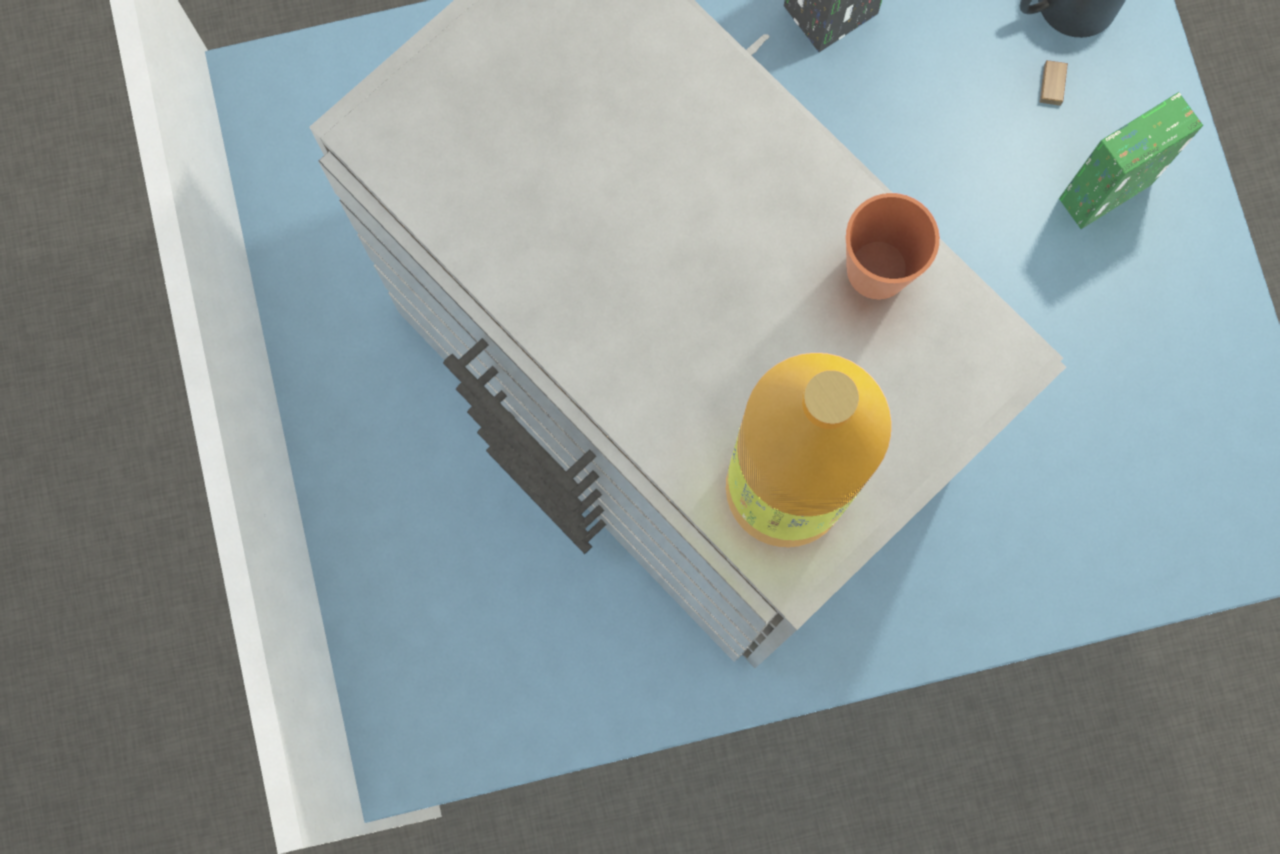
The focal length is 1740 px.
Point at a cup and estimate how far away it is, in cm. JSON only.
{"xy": [889, 244], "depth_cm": 129.5}
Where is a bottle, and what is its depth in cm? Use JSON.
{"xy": [806, 448], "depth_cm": 99.4}
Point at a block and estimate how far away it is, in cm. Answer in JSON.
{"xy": [1053, 82], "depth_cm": 181.6}
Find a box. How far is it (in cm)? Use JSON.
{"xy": [1130, 160], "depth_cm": 163.4}
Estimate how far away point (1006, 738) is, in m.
2.329
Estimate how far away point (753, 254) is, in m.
1.298
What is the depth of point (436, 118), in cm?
131.9
